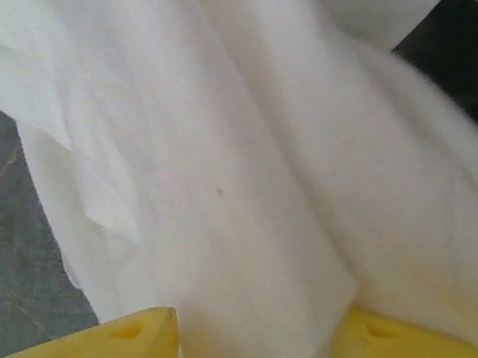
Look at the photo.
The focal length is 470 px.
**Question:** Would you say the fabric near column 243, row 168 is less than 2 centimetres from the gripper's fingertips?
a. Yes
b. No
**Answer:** b.

